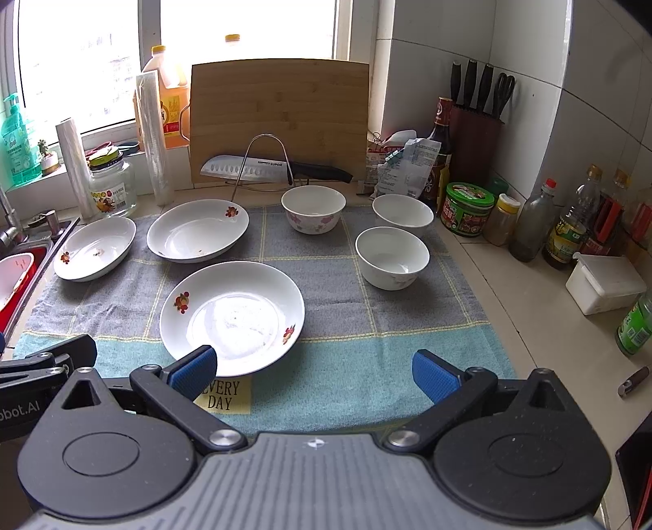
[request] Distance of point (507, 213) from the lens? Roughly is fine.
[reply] Approximately 19 in
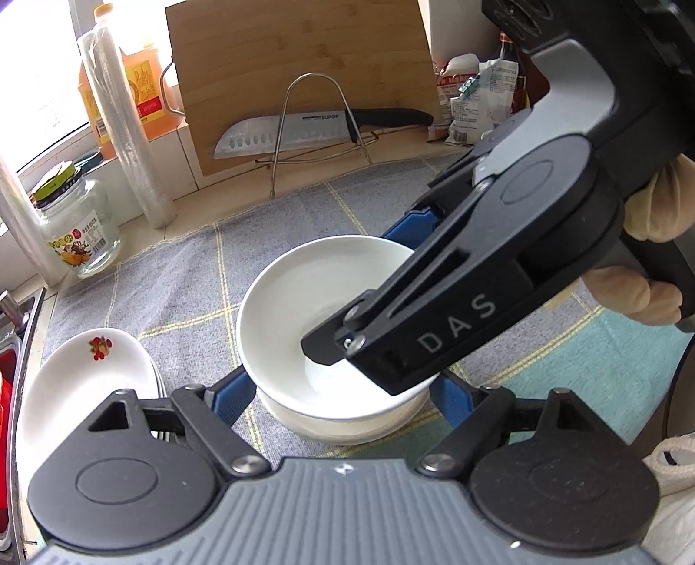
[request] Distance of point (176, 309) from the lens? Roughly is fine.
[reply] Approximately 11 in
